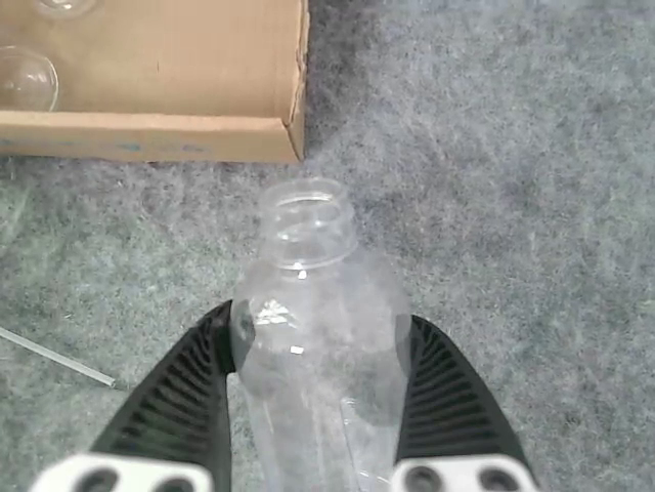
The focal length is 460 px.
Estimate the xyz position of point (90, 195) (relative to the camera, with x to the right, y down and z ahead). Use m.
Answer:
(-0.107, -0.022, 0.201)

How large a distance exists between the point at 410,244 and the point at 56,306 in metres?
0.155

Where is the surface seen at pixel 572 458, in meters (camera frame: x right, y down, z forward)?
(0.096, 0.086, 0.189)

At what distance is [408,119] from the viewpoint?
0.196m

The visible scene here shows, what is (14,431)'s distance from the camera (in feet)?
0.652

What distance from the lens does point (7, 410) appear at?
19.9 centimetres

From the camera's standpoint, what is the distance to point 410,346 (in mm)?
119

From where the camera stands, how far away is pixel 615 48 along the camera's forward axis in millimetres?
192

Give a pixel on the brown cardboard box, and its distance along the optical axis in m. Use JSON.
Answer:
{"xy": [155, 134], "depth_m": 0.155}

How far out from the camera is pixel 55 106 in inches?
7.92

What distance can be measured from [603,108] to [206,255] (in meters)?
0.178

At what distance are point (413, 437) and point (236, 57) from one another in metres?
0.171

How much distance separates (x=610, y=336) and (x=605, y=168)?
0.069 m

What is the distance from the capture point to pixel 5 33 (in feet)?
0.664

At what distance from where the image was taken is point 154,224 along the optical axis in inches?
7.85
